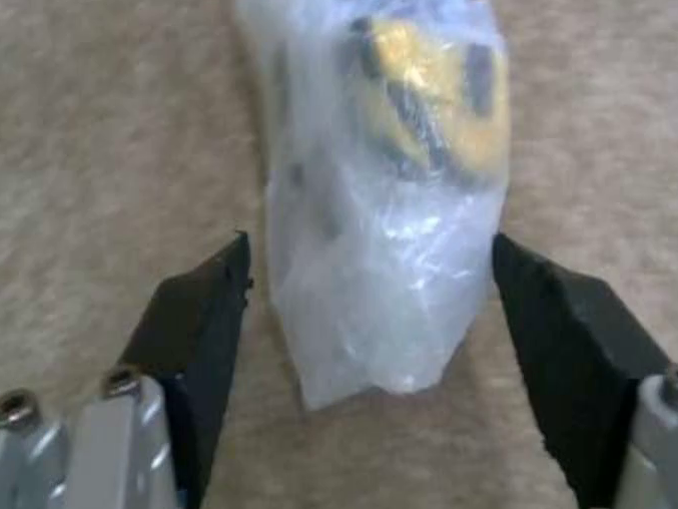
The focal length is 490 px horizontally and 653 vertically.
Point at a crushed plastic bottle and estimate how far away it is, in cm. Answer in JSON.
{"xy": [388, 213], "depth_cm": 12.0}
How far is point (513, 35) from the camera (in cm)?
19.6
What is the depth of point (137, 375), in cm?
8.0
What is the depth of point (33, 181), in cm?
16.7
